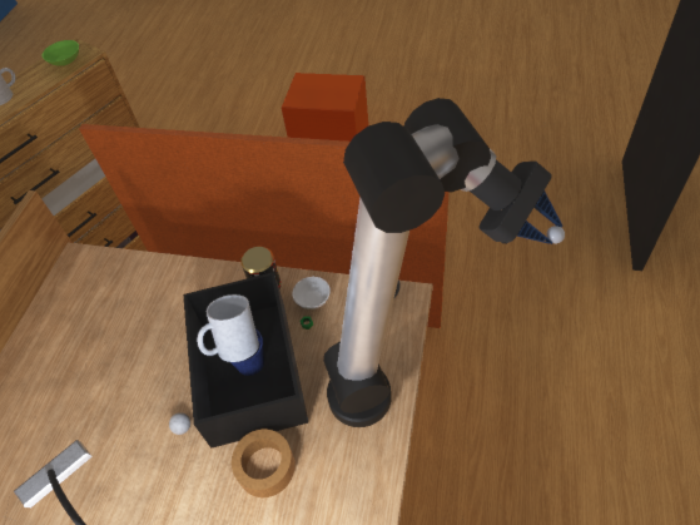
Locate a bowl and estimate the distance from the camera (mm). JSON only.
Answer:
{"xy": [311, 292], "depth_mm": 1400}

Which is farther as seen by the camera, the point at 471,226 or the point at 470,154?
the point at 471,226

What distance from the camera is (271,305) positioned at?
1.379 m

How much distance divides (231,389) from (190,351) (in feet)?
0.436

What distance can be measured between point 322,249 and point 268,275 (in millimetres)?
526

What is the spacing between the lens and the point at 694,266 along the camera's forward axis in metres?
2.098

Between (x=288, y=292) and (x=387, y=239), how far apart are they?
0.637 meters

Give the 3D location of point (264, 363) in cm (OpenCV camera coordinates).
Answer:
(-18.4, 21.8, 129.9)

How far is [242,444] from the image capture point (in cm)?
114.8

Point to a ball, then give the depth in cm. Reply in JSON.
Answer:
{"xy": [179, 424], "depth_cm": 119.2}

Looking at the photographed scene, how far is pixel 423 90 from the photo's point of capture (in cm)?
279.7

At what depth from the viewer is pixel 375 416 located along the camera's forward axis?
1.177m

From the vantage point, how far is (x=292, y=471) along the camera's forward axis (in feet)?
3.749

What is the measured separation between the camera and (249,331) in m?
1.174

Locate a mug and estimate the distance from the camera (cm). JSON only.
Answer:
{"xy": [231, 331], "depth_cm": 114.7}

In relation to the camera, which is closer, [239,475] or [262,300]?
[239,475]

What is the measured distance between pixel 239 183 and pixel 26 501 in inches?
41.05

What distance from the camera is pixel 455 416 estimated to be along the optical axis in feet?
6.057

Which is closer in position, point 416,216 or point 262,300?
point 416,216

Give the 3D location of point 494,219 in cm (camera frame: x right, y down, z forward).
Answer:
(22.8, -6.7, 96.1)
